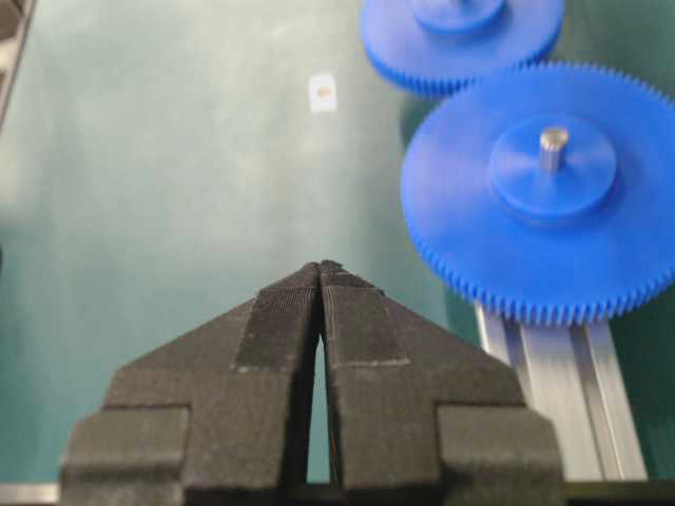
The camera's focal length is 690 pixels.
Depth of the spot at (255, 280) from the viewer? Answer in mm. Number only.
411
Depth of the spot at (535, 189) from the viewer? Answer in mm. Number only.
326
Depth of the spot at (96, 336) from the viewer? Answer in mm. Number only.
416
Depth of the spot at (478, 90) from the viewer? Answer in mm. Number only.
372
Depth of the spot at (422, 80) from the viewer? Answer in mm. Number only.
390
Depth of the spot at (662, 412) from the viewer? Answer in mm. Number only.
324
